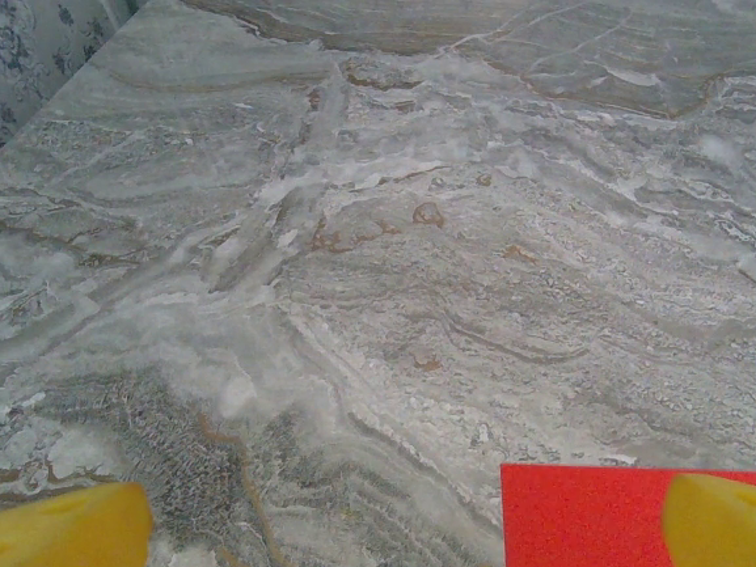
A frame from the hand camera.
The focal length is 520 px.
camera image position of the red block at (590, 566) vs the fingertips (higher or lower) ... lower
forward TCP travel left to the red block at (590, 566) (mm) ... 27
